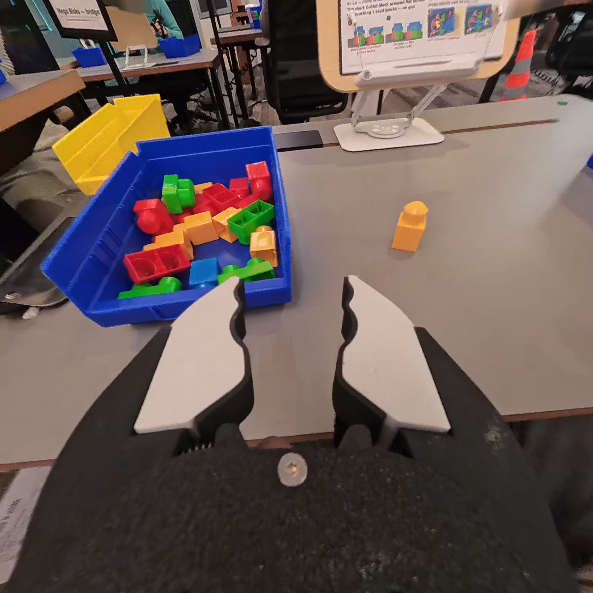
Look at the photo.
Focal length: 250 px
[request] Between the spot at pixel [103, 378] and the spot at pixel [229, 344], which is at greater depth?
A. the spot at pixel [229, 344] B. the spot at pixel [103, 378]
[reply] B. the spot at pixel [103, 378]
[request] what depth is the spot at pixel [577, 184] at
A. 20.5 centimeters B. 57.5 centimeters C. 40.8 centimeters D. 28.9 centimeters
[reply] C. 40.8 centimeters
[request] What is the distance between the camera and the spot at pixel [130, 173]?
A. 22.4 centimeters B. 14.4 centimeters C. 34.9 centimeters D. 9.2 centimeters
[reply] C. 34.9 centimeters
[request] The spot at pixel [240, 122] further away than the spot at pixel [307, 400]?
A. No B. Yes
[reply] B. Yes
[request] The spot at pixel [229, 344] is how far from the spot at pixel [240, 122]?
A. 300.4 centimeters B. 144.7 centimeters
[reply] A. 300.4 centimeters
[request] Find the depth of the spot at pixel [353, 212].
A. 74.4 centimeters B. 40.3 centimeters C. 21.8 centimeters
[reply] B. 40.3 centimeters
